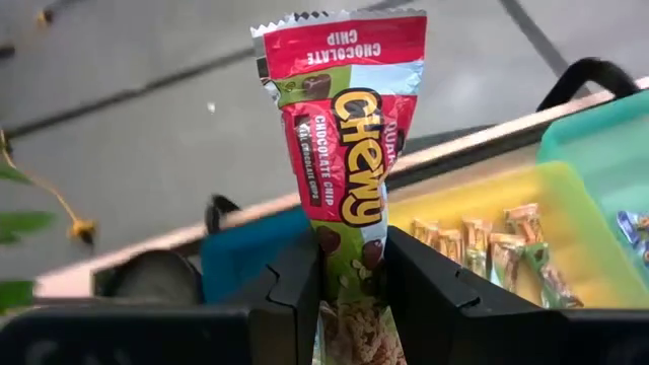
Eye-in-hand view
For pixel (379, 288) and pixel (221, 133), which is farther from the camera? pixel (221, 133)
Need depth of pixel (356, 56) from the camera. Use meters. 0.08 meters
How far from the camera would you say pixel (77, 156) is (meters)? 1.71 meters
